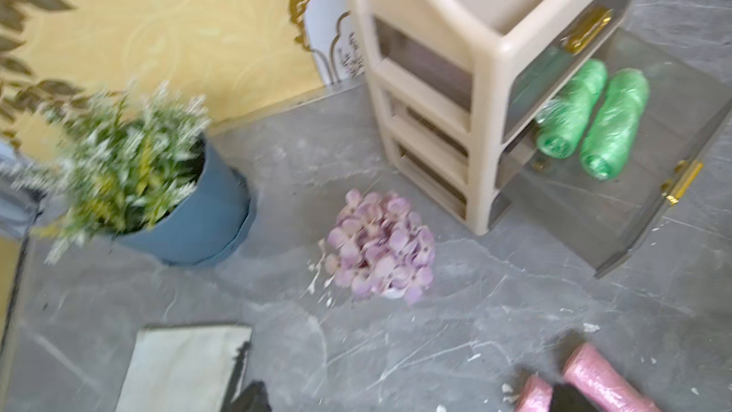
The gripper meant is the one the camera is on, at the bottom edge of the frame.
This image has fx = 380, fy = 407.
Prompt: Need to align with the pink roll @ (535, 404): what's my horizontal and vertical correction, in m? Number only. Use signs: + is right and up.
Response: (+0.112, -0.208)

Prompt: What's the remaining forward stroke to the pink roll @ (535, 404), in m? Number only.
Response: 0.147

